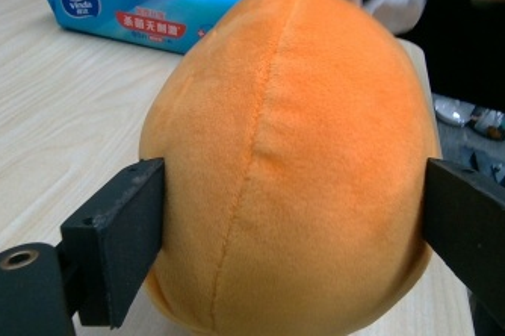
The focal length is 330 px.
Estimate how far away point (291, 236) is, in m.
0.070
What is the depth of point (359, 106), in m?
0.079
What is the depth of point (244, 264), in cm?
7.1
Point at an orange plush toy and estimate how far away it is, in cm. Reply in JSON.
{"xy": [289, 130], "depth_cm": 7.3}
